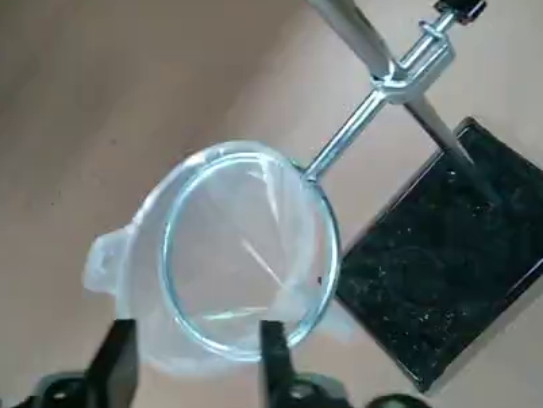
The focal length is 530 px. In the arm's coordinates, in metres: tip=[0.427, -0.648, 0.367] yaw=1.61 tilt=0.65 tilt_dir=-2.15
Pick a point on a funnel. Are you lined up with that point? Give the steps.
Funnel: pixel (147, 257)
Going straight down, the gripper lands at: (441, 315)
Gap right in the picture ≈ -0.049 m
Gap up in the picture ≈ 0.031 m
Picture right, in the arm's axes = (cos(yaw), sin(yaw)) = (cos(1.61), sin(1.61)) = (-0.039, 0.999)
Picture up, in the arm's axes = (-sin(yaw), cos(yaw)) = (-0.999, -0.039)
Move = gap right * picture right + gap up * picture up = -0.049 * (-0.039, 0.999) + 0.031 * (-0.999, -0.039) = (-0.029, -0.050) m
Target = tip + move = (0.427, -0.648) + (-0.029, -0.050) = (0.398, -0.698) m
Length of the move = sqrt((-0.029)^2 + (-0.050)^2) = 0.058 m
Lined up (within 0.02 m)? 0.058 >= 0.02, so no
